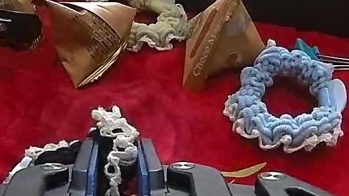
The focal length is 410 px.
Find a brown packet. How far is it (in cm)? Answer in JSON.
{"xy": [217, 45], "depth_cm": 21.2}
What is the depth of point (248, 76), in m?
0.20
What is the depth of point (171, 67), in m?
0.24
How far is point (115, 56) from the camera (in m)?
0.23
